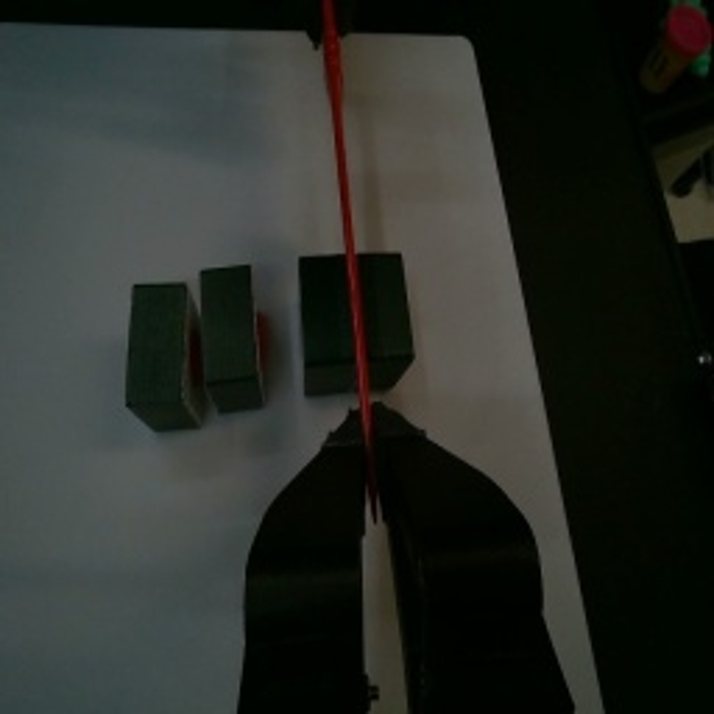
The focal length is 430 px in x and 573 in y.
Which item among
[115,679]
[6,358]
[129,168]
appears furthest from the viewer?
[129,168]

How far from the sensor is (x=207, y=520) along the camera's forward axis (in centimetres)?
17.3

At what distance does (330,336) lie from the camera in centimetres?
15.7

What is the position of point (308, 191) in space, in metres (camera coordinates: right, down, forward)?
(-0.026, -0.065, 0.223)

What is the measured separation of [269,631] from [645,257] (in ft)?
0.811

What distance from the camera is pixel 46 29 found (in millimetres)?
234

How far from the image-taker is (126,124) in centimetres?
22.3

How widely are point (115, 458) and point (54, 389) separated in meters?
0.037

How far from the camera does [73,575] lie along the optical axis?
0.163m

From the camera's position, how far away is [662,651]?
17.6cm

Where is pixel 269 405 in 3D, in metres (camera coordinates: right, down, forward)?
(-0.040, 0.016, 0.189)

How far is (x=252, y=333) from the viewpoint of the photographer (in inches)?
6.30

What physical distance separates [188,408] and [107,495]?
1.85 inches

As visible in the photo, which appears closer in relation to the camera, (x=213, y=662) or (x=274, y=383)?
(x=213, y=662)

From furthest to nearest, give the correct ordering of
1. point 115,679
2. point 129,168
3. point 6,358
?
point 129,168, point 6,358, point 115,679

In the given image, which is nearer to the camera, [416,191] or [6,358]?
[6,358]

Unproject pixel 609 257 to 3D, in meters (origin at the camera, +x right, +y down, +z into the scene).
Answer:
(0.135, -0.041, 0.230)

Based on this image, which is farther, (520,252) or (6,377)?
(520,252)

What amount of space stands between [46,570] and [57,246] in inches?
4.31

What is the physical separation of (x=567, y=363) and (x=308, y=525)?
0.567 feet

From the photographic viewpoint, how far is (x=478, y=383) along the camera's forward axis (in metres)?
0.202

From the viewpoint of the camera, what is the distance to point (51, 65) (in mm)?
228

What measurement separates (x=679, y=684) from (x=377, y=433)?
0.160 meters
